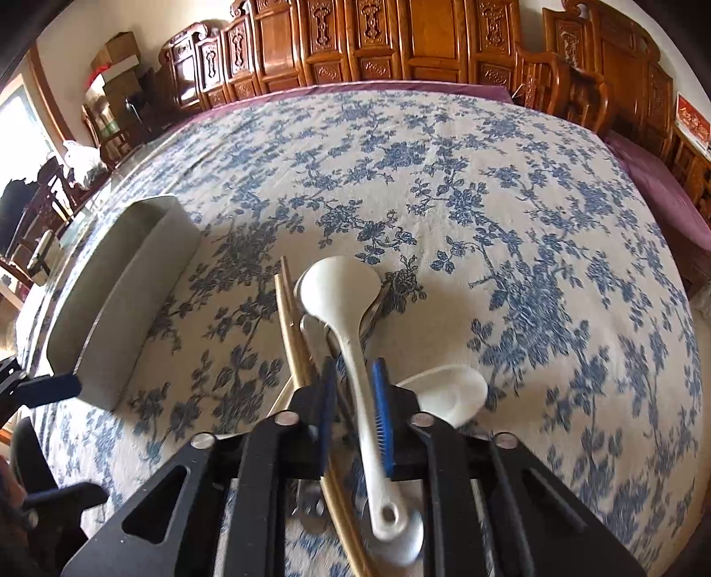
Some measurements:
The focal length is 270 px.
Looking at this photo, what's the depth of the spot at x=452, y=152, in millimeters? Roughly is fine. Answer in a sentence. The camera is 262 millimeters from the spot at x=452, y=152.
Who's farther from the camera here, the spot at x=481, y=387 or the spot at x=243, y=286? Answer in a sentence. The spot at x=243, y=286 lies farther out.
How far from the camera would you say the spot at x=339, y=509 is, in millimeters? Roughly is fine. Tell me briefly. 103 millimeters, roughly.
